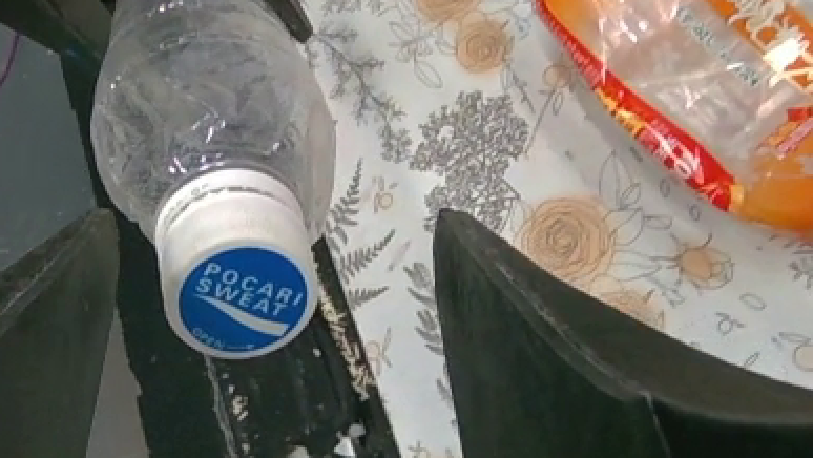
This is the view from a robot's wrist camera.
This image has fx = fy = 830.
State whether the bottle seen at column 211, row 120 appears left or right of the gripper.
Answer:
Left
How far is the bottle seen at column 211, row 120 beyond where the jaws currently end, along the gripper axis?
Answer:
Approx. 1.6in
